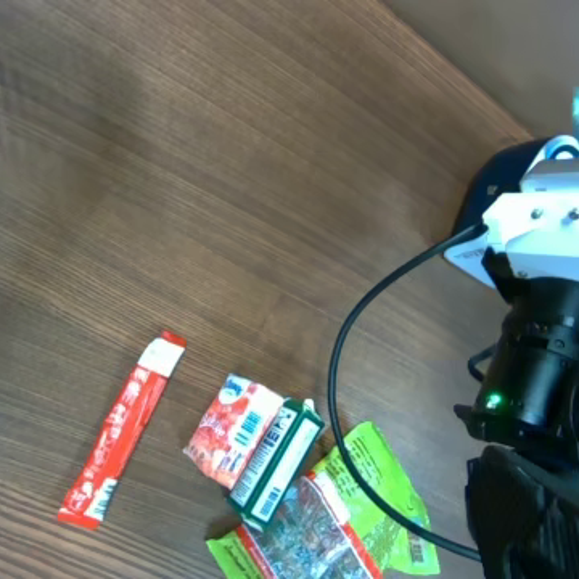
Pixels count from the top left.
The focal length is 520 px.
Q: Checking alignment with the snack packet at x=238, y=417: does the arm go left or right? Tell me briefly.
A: Should be right.
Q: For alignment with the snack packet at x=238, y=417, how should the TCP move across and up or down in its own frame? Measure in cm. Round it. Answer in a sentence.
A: It's 2 centimetres right and 17 centimetres down in the gripper's frame.
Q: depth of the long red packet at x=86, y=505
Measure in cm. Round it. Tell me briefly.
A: About 37 centimetres from the camera.
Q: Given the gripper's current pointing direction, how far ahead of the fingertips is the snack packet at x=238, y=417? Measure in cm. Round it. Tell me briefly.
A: 22 centimetres forward.
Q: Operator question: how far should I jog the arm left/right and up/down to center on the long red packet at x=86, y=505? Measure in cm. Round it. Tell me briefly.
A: 9 centimetres left and 23 centimetres down should do it.
